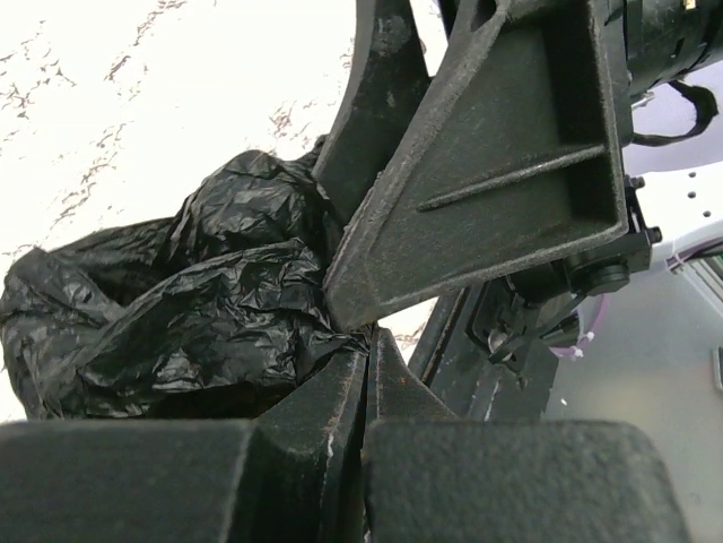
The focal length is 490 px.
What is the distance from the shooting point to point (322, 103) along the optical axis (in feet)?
1.478

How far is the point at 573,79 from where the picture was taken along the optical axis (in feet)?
0.383

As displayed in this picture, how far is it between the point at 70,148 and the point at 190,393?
10.61 inches

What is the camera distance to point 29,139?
0.312m

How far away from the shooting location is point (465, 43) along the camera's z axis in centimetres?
11.1

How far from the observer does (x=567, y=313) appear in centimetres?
50.8

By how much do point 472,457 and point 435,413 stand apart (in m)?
0.052

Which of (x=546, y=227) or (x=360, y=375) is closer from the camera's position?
(x=360, y=375)

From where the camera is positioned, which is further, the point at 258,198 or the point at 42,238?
the point at 42,238

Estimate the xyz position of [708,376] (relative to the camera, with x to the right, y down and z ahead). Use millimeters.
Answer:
(491, 148, 650)

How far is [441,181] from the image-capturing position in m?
0.122

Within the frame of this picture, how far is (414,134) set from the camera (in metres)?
0.116

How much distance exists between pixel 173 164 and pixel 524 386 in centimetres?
35.4

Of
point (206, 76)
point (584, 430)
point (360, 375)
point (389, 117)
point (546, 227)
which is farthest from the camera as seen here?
point (206, 76)

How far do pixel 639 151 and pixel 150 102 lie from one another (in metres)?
0.628

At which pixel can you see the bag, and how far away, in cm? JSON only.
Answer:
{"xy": [183, 307], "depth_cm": 12.1}

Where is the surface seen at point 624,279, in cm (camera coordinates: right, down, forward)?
(21.3, 0.7, 37.9)

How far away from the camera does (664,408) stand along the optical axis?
566 mm
